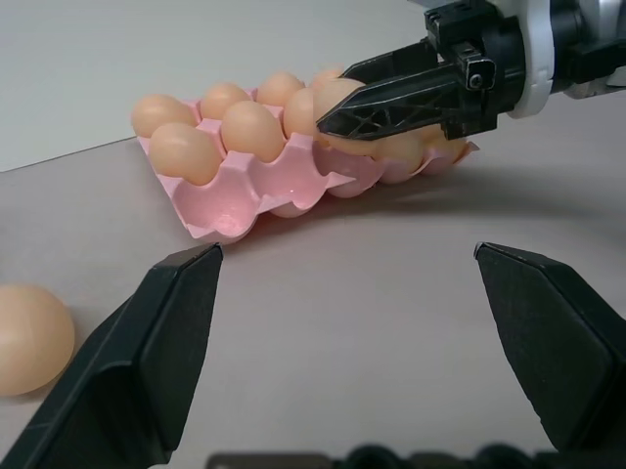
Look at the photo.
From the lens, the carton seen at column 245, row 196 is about 24cm away.
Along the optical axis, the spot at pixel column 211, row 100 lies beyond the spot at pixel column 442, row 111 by 7cm.
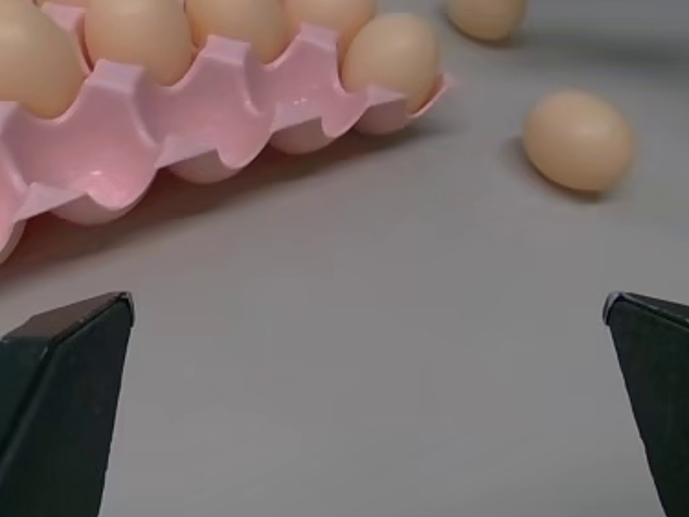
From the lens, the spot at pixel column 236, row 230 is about 27cm away.
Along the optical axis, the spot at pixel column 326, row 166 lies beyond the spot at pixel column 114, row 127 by 5cm.
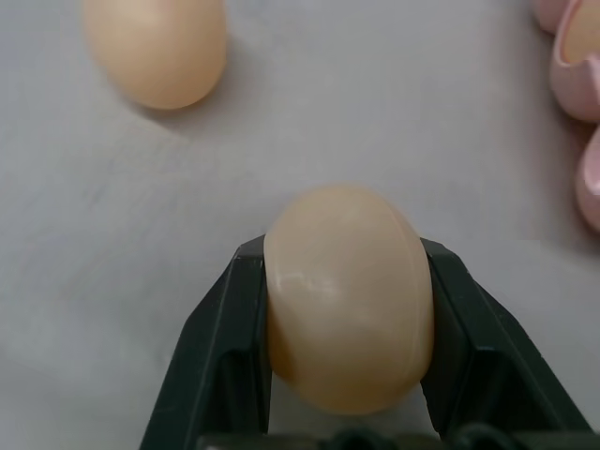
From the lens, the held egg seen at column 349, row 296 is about 7cm away.
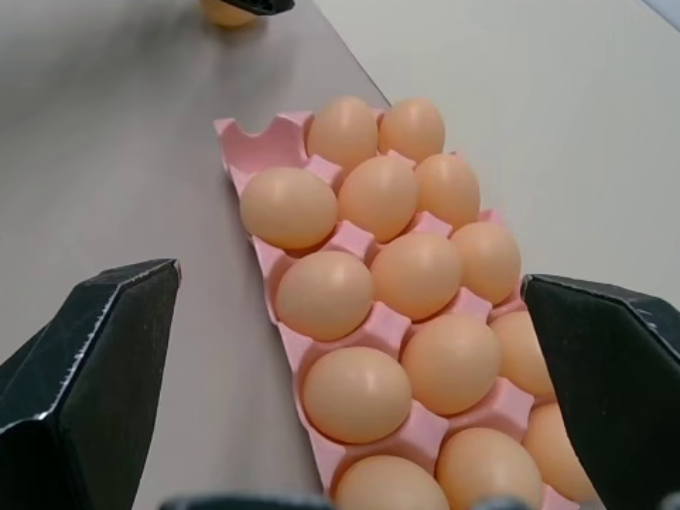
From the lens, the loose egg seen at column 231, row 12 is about 36cm away.
